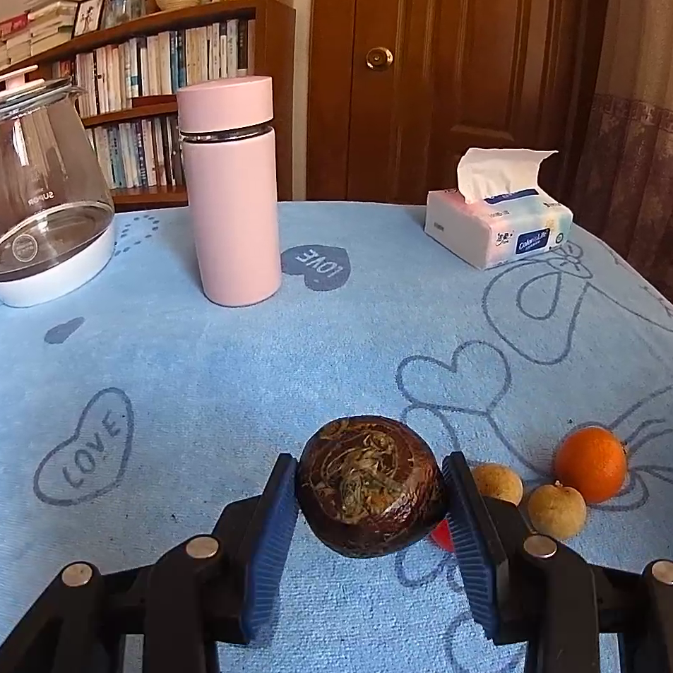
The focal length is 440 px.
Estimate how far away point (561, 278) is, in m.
0.371
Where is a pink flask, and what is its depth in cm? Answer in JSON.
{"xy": [227, 140], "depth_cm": 23.6}
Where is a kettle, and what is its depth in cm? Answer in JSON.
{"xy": [35, 200], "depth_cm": 26.9}
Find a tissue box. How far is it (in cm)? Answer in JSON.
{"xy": [498, 229], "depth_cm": 35.4}
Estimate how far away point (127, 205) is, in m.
1.106
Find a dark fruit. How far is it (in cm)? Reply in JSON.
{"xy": [368, 484], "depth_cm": 10.4}
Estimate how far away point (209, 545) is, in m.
0.075
